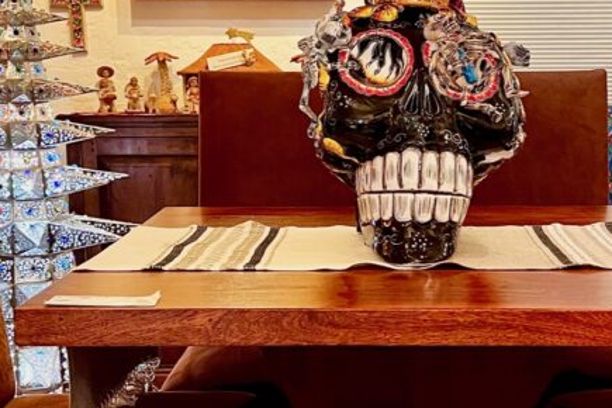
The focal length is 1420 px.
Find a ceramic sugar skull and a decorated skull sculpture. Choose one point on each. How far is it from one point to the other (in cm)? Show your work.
Ceramic sugar skull: at (417, 124), depth ≈ 204.3 cm
Decorated skull sculpture: at (415, 21), depth ≈ 206.4 cm
Gap in the image plane ≈ 15.3 cm
Depth gap = 206.4 − 204.3 = 2.1 cm
Distance = √(gap in the image plane² + depth gap²) = √(15.3² + 2.1²) = 15.4 cm
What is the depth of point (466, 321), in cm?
187.0
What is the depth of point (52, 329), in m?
1.882
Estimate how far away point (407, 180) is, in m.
2.037
